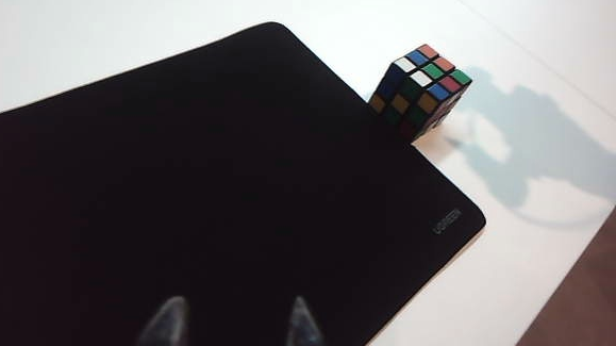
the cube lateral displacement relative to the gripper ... Right: 0.123 metres.
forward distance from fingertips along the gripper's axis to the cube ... 0.316 metres.
